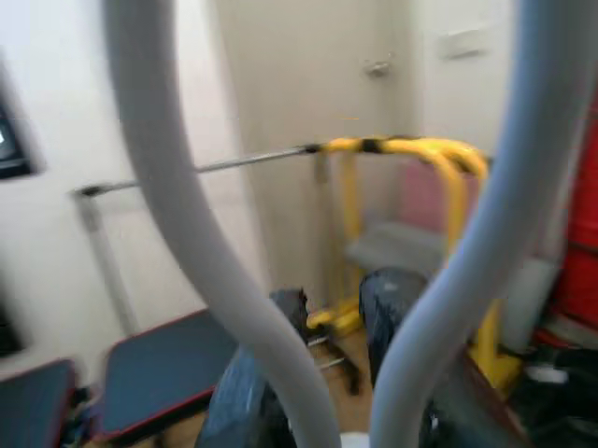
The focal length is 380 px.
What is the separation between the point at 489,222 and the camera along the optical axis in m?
0.05

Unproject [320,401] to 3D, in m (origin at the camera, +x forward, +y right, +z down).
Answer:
(0.065, 0.004, 0.031)

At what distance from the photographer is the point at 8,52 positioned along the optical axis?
86.4 centimetres

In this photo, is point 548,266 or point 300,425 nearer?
point 300,425

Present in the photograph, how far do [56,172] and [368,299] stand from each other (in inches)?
43.08

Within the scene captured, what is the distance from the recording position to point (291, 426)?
65 millimetres

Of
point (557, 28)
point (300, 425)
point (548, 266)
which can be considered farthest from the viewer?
point (548, 266)

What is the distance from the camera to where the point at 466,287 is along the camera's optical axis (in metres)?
0.06

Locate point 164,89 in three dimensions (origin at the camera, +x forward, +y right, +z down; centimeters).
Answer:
(5.2, -1.8, -1.8)

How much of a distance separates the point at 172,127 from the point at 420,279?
0.196ft

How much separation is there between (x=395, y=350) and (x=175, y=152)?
47 mm

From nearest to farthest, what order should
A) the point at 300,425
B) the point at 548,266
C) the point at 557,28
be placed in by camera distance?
the point at 557,28, the point at 300,425, the point at 548,266

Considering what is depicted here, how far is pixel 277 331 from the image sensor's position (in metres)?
0.06

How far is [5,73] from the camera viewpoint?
34.36 inches

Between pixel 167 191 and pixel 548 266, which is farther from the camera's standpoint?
pixel 548 266

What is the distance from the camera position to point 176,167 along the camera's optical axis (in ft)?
0.18

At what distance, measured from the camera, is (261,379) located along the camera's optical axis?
0.216 ft

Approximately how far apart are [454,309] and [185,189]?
4.4 centimetres

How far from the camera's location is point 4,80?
2.880ft

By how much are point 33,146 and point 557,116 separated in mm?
1140

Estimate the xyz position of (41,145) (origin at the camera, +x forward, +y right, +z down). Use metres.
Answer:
(0.937, -0.644, -0.191)

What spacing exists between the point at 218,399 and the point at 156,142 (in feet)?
0.15

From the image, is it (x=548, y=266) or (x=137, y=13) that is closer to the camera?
(x=137, y=13)
